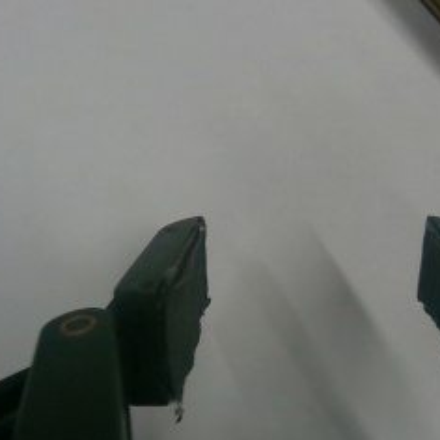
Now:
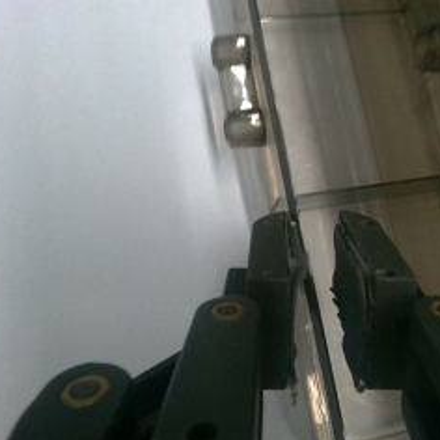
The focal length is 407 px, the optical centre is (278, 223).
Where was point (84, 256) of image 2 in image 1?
[335, 189]
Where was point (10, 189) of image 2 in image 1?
[256, 154]
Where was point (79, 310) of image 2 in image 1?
[353, 229]
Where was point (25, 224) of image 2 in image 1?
[280, 178]
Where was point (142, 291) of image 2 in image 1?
[388, 203]
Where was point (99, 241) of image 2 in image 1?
[340, 175]
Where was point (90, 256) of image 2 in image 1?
[339, 188]
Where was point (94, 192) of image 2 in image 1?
[317, 142]
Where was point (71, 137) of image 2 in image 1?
[280, 106]
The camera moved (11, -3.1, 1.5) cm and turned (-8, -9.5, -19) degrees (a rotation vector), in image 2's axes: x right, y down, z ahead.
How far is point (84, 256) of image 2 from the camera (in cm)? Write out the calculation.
In image 1: (335, 189)
Lens distortion: small
Without the rotation = (335, 189) rotated by (8, 9.5, 19) degrees = (425, 163)
Shift in x = 425 - 84 = 341 px
Pixels from centre = 425 - 278 = 147 px
Depth = (focal length * move right - pixels from centre * move ahead) / shift = (407 * 11 - 147 * 1.5) / 341 = (4477 - 220.5) / 341 = 4256.5 / 341 = 12.5 cm
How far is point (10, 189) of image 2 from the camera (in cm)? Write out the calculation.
In image 1: (256, 154)
Lens distortion: small
Without the rotation = (256, 154) rotated by (8, 9.5, 19) degrees = (357, 101)
Shift in x = 357 - 10 = 347 px
Pixels from centre = 357 - 278 = 79 px
Depth = (focal length * move right - pixels from centre * move ahead) / shift = (407 * 11 - 79 * 1.5) / 347 = (4477 - 118.5) / 347 = 4358.5 / 347 = 12.6 cm
